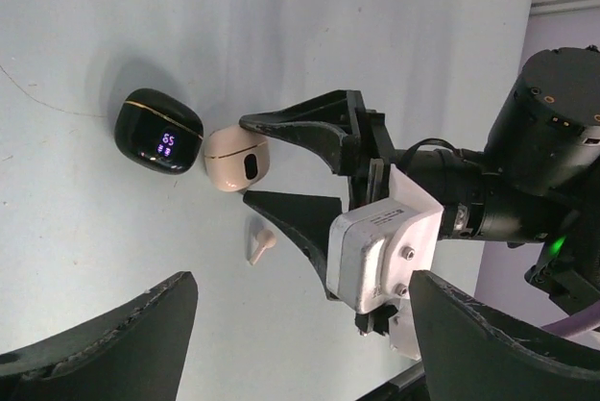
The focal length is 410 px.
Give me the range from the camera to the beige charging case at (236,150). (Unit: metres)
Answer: Looking through the camera, the beige charging case at (236,150) is about 0.292 m away.
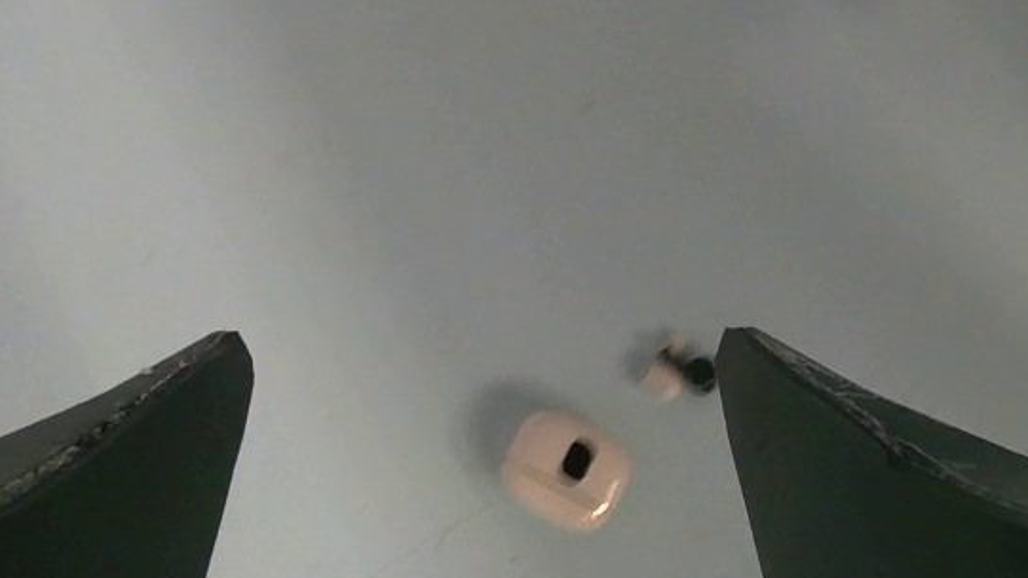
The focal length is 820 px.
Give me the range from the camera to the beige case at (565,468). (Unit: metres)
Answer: Looking through the camera, the beige case at (565,468) is about 0.358 m away.
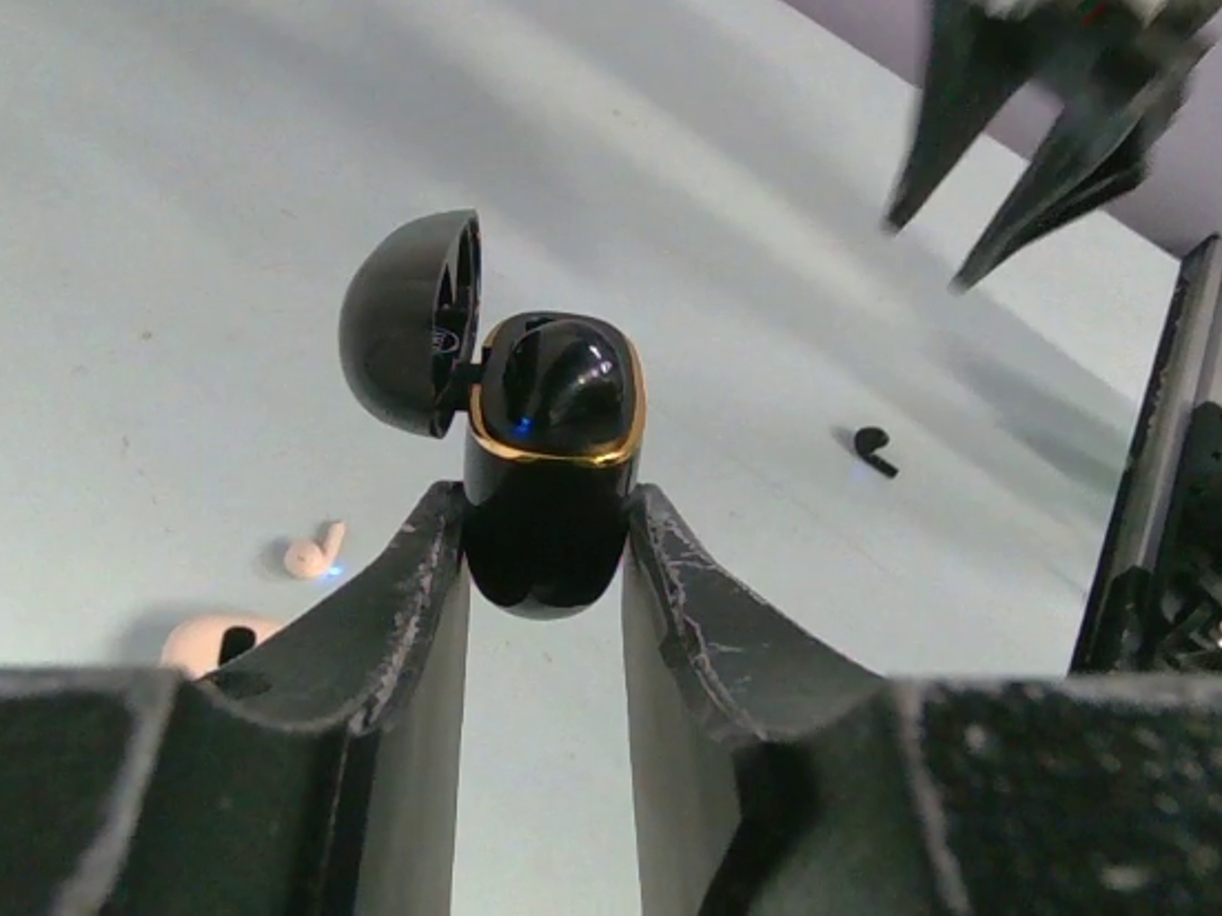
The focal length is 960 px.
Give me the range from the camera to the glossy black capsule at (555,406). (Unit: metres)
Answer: Looking through the camera, the glossy black capsule at (555,406) is about 0.115 m away.
